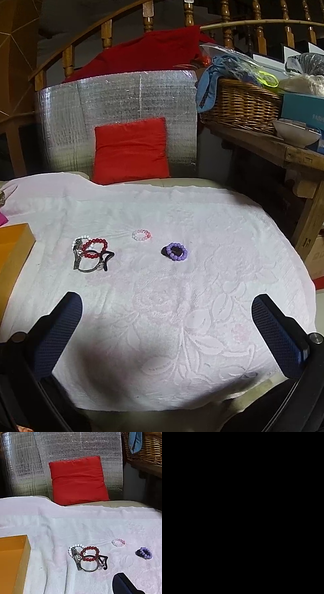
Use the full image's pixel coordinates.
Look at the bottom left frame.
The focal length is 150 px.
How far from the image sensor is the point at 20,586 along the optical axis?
34.5cm

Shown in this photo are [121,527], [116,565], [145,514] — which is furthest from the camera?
[145,514]

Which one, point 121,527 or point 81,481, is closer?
point 121,527

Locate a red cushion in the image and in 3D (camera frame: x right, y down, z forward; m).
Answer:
(77, 479), at (-0.017, -0.242, 1.096)

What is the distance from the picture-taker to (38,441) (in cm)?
109.1

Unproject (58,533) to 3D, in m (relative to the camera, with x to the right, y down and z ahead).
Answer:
(-0.093, 0.085, 0.625)

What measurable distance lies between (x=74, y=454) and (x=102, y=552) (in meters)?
0.91

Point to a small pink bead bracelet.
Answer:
(117, 543)

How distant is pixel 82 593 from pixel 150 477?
3.938 feet

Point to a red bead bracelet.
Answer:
[90,554]

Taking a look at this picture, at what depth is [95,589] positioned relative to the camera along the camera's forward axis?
1.187ft

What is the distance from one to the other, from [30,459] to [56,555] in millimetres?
941

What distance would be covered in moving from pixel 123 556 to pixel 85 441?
3.173 feet

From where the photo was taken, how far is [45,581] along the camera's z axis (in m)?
0.39

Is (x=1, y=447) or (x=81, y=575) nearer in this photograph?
(x=81, y=575)

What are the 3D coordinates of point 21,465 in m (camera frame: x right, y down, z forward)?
(-0.478, -0.413, 1.157)

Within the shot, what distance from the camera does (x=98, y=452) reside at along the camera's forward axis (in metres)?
1.17

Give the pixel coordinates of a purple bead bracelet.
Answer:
[144, 553]

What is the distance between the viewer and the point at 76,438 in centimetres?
111.6

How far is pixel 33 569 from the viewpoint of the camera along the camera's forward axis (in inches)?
17.27

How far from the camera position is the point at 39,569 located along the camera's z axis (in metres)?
0.44
